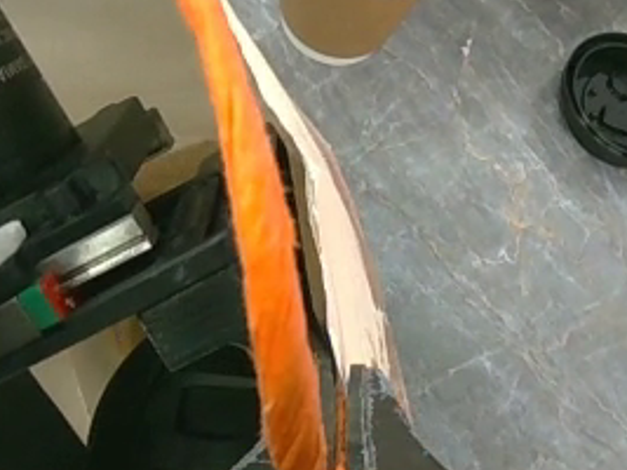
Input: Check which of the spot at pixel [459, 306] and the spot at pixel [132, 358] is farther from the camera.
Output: the spot at pixel [459, 306]
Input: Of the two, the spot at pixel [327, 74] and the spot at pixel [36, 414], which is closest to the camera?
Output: the spot at pixel [36, 414]
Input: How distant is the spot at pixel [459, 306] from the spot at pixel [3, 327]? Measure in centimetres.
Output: ~36.2 cm
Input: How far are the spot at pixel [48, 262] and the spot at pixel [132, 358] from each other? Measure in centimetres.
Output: ~12.7 cm
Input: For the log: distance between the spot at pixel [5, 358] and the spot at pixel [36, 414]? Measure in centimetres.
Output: ~10.9 cm
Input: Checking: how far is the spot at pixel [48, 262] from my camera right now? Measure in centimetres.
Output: ~15.2 cm
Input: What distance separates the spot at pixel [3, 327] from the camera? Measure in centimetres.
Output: ~14.9 cm
